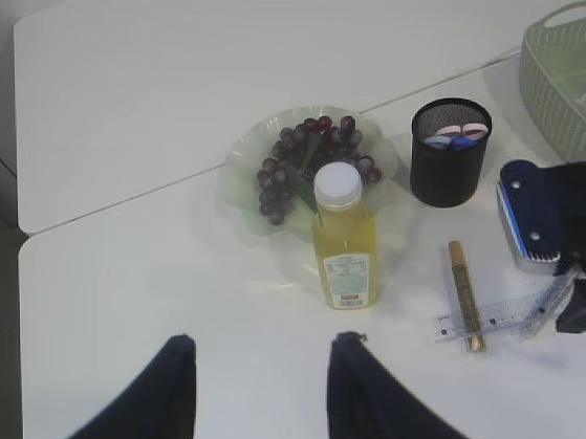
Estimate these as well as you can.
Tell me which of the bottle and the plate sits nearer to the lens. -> It looks like the bottle is nearer.
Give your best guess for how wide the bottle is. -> Approximately 6.0 centimeters.
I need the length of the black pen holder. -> I'd put the black pen holder at 12.7 centimeters.
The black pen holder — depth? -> The camera is 55.5 centimeters from the black pen holder.
